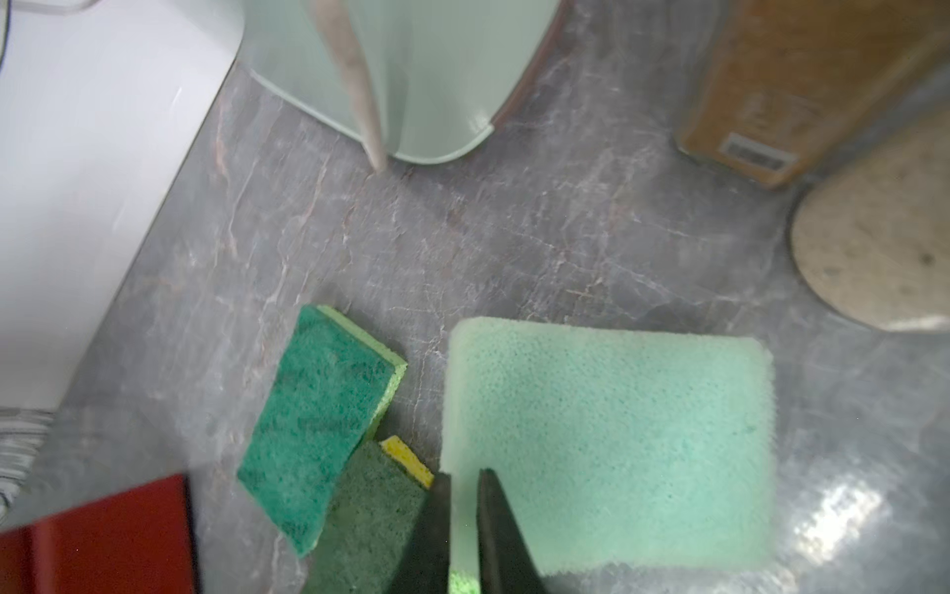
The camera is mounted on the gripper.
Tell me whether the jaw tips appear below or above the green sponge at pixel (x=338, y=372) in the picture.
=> Below
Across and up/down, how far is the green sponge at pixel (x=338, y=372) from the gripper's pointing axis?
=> 74 millimetres to the left / 34 millimetres down
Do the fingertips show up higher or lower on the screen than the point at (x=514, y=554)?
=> Higher
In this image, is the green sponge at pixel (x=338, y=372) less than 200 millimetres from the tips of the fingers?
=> Yep
